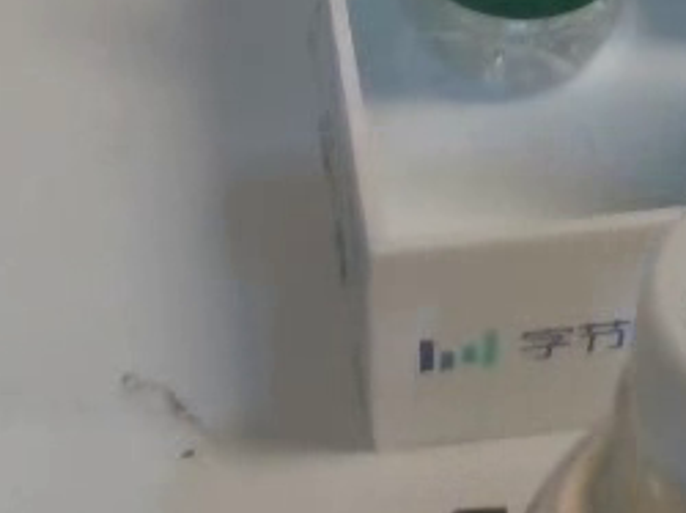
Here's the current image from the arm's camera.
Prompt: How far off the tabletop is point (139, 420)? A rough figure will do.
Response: 0 cm

